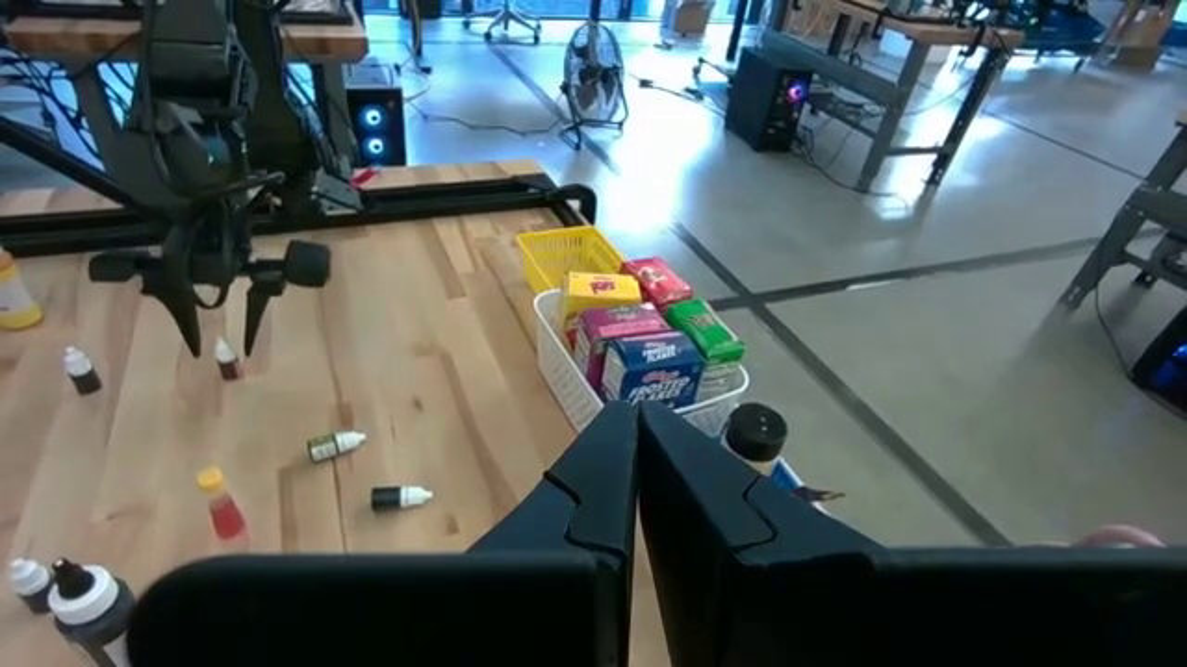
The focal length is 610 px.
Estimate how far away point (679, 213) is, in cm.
280.8
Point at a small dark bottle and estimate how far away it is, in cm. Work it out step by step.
Pixel: (755, 428)
Edge pixels: (729, 422), (782, 449)
Apparent size = √((782 - 729)² + (449 - 422)²) = 59 px
Real size ≈ 4.4 cm
Depth = focal length × real size / apparent size = 610 × 4.4 / 59 = 45.5 cm
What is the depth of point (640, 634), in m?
0.440
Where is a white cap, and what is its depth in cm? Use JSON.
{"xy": [76, 362], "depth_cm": 53.8}
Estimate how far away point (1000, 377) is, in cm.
211.4
